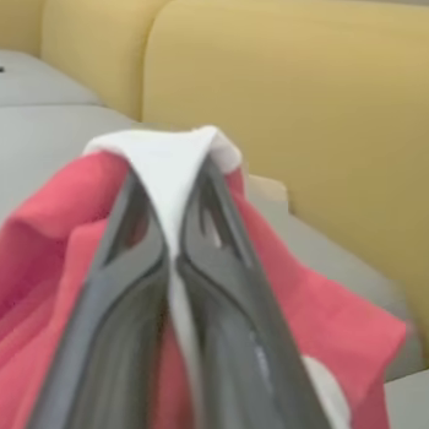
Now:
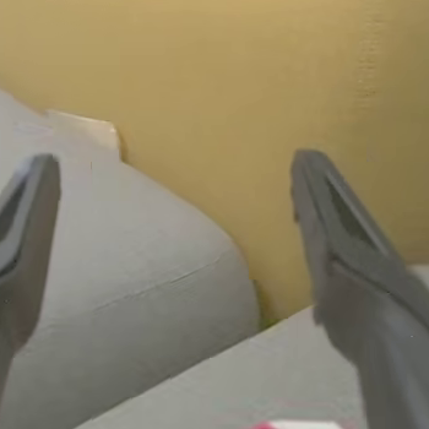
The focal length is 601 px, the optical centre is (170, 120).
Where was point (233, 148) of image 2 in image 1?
[401, 211]
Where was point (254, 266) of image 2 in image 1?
[420, 317]
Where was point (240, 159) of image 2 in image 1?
[408, 221]
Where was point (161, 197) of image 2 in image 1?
[333, 250]
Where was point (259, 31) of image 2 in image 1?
[428, 108]
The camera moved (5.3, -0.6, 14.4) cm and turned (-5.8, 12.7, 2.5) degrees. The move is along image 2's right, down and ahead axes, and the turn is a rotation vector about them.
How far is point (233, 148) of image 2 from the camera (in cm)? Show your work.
In image 1: (401, 211)
Lens distortion: small
With the camera's turn undone = (401, 211) rotated by (5.8, -12.7, -2.5) degrees = (259, 139)
Disparity in x = 259 - 233 = 26 px
Pixels from centre = 259 - 170 = 89 px
Depth = (focal length * move right - pixels from centre * move ahead) / disparity = (601 * 5.3 - 89 * 14.4) / 26 = (3185.3 - 1281.6) / 26 = 1903.7 / 26 = 73.2 cm
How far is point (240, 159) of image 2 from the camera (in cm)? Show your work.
In image 1: (408, 221)
Lens distortion: small
With the camera's turn undone = (408, 221) rotated by (5.8, -12.7, -2.5) degrees = (265, 148)
Disparity in x = 265 - 240 = 25 px
Pixels from centre = 265 - 170 = 95 px
Depth = (focal length * move right - pixels from centre * move ahead) / disparity = (601 * 5.3 - 95 * 14.4) / 25 = (3185.3 - 1368) / 25 = 1817.3 / 25 = 72.7 cm
